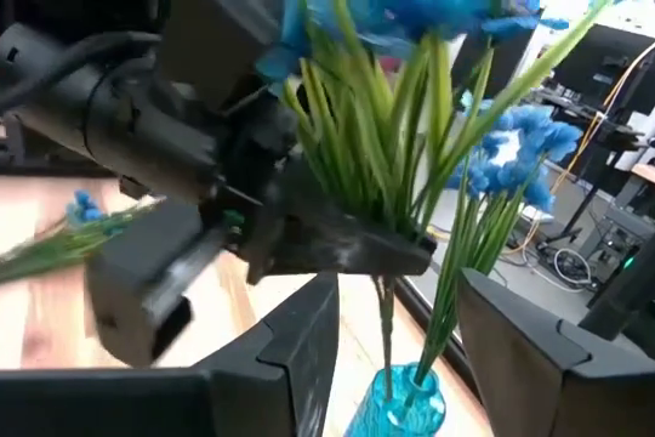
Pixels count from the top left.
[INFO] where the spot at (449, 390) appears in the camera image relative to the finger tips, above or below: below
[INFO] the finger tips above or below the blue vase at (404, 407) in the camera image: above
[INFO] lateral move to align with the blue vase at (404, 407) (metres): right by 0.02
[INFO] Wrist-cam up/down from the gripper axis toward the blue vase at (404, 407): down
